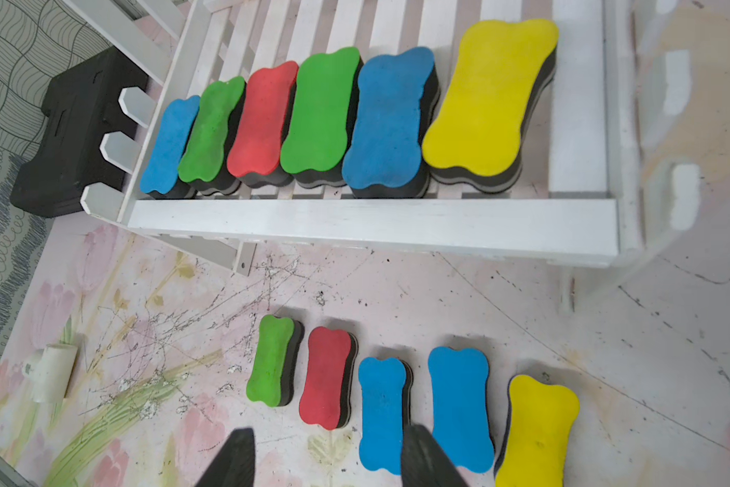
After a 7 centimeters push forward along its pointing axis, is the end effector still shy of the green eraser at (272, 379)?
Yes
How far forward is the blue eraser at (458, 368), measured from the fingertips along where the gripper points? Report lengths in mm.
I'd say 119 millimeters.
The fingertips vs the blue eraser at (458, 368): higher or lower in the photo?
In the photo, the fingertips appear lower than the blue eraser at (458, 368).
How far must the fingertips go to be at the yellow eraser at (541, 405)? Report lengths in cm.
My estimate: 18.3 centimeters.
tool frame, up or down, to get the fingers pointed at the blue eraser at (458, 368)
It's down.
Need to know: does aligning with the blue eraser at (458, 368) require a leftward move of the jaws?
No
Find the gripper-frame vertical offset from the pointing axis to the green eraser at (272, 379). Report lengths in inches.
Move 5.6 inches down.
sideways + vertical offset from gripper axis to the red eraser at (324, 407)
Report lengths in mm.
Shift 1 millimeter left and 141 millimeters down.
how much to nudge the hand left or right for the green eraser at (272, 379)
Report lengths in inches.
Something like 1.8 inches left.
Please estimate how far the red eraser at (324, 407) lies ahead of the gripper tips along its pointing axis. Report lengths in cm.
Roughly 13.1 centimeters ahead of the tips.
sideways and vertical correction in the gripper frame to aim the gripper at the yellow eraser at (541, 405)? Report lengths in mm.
Shift 133 millimeters right and 89 millimeters down.
